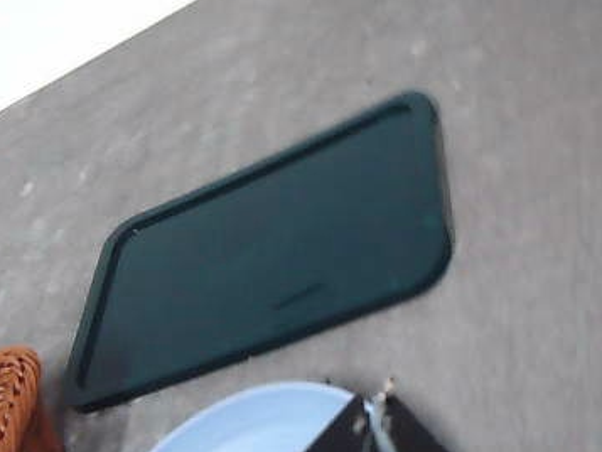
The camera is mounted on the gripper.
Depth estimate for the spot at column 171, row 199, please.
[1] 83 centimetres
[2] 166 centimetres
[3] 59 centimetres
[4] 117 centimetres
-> [3]
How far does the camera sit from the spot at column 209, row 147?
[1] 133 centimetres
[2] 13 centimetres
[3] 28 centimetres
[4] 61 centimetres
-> [4]
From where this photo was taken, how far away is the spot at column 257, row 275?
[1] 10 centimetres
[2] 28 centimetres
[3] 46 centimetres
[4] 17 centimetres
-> [3]
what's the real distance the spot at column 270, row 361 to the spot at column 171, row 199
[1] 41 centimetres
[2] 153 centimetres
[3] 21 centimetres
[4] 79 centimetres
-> [3]
